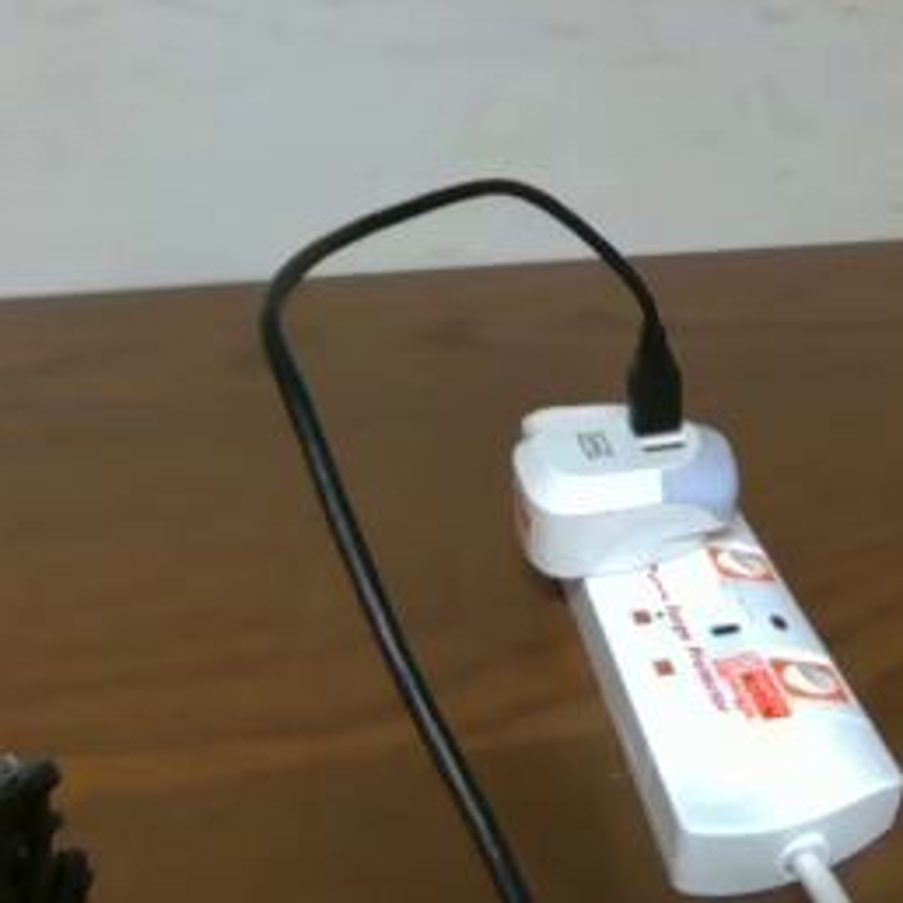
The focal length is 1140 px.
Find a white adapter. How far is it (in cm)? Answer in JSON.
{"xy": [624, 498], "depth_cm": 34.9}
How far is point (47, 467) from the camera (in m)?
0.447
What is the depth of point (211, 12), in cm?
53.3
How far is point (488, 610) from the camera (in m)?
0.375
